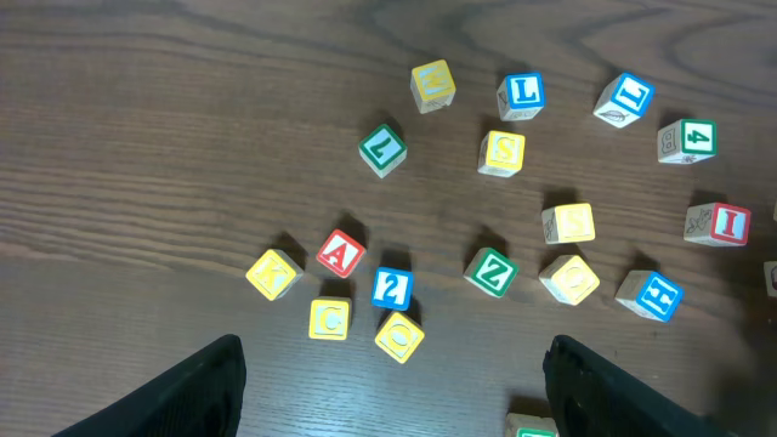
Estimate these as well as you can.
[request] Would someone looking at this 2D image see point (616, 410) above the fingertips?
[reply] No.
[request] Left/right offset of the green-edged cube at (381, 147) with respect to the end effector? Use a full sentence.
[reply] The TCP must translate sideways to align with the green-edged cube at (381, 147), by 0.8 centimetres to the left.
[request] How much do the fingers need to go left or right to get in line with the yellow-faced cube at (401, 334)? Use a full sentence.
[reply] The lateral move that lines the hand up with the yellow-faced cube at (401, 334) is 0.8 centimetres to the right.
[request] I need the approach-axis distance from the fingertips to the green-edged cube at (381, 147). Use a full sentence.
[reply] Only counting the approach direction, the green-edged cube at (381, 147) is forward of the fingertip plane by 24.7 centimetres.
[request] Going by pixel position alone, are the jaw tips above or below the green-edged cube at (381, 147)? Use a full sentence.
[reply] The jaw tips appear below the green-edged cube at (381, 147) in the photo.
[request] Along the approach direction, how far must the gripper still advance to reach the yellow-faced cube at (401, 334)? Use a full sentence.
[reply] Projected onto the approach axis, the distance from the fingertips to the yellow-faced cube at (401, 334) comes to 16.7 centimetres.
